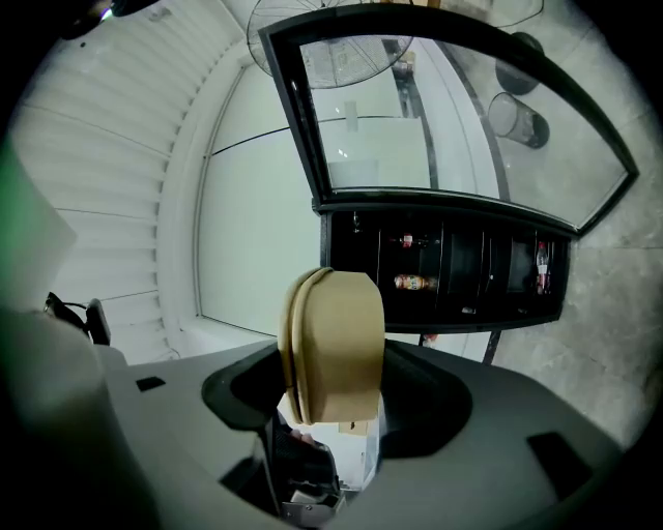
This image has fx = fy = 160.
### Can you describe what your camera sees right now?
I see a black fridge with its glass door swung open and a few bottles inside, standing on a grey floor. Pale tan gripper fingers are in front of it, and there are white walls and a white ribbed surface to the left. A round wire fan guard is partly visible near the top.

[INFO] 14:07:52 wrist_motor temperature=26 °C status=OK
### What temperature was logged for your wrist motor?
26 °C

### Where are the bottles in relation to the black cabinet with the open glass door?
Inside it

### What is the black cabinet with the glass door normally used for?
Keeping drinks cold

### What is the distance between pixel (x=284, y=176) and the orange-labelled bottle near (x=414, y=282), measured point to point? No need to be exact. Tell me briefly.
Roughly 123 centimeters.

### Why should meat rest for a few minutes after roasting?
Resting lets the juices settle back through the meat, so less is lost when it is cut.

